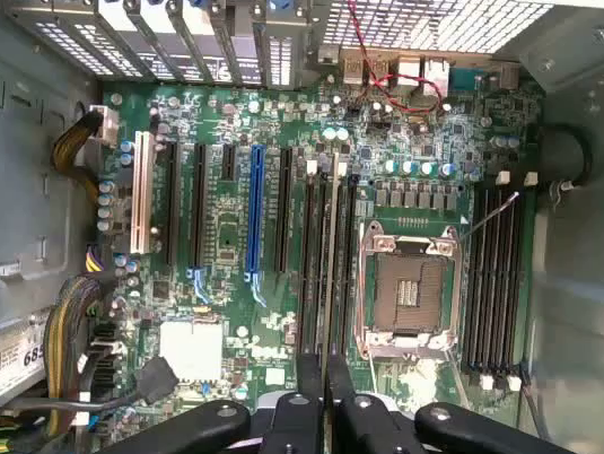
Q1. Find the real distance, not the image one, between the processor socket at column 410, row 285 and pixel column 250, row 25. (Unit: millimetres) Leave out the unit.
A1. 205

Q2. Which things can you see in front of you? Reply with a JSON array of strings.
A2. ["motherboard", "CPU socket", "memory slots", "expansion slots", "cables", "metal computer case", "gripper fingers"]

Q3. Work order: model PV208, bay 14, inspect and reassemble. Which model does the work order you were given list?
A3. Model PV208

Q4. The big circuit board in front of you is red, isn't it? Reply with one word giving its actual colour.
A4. Green

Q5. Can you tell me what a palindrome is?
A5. A palindrome is a word or phrase that reads the same forwards and backwards, such as "level".

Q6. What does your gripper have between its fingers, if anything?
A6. A thin, straight strip, seen edge-on, appears to be held between the black fingers.

